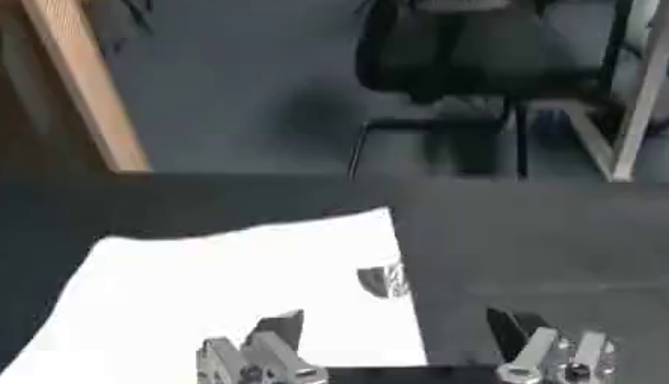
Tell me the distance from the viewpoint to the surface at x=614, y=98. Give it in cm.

I'd say 199.5 cm.

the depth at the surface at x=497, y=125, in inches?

The depth is 75.8 in.

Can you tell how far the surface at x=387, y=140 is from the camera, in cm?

Roughly 194.4 cm from the viewpoint.

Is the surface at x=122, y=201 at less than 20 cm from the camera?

no

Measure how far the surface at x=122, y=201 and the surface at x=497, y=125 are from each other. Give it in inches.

70.4 in

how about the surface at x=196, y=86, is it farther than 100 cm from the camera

yes

